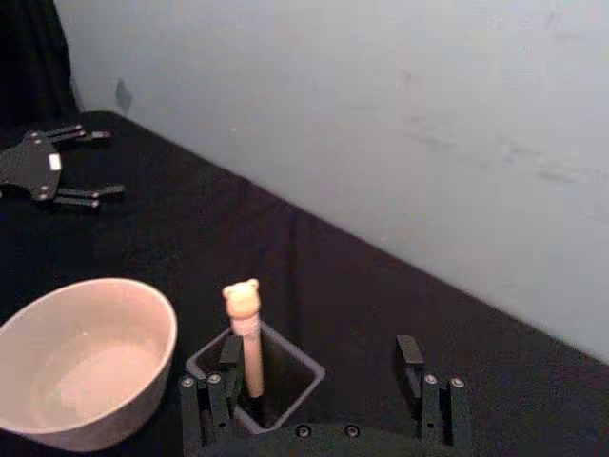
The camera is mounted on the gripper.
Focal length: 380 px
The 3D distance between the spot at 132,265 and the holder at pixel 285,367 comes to 29cm.
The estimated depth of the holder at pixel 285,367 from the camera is 23cm.
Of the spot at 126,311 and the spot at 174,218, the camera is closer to the spot at 126,311.
